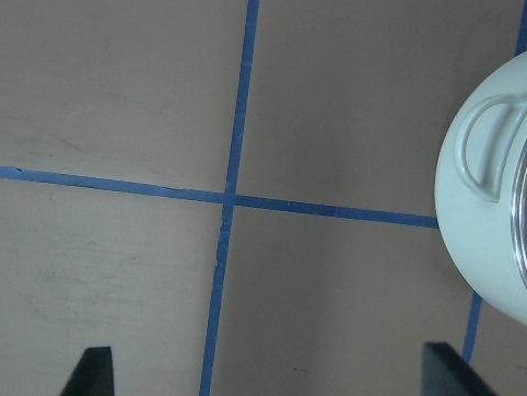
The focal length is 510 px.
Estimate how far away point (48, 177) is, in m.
0.46
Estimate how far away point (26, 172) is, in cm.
45.4
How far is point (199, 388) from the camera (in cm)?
47.5
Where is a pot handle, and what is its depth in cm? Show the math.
Location: (487, 189)
Edges: (470, 189), (503, 95)
Span in pixels = sqrt((503 - 470)^2 + (189 - 95)^2) = 100 px
True span ≈ 6.8 cm
Distance = focal length * true span / span in pixels = 510 * 6.8 / 100 = 34.7 cm
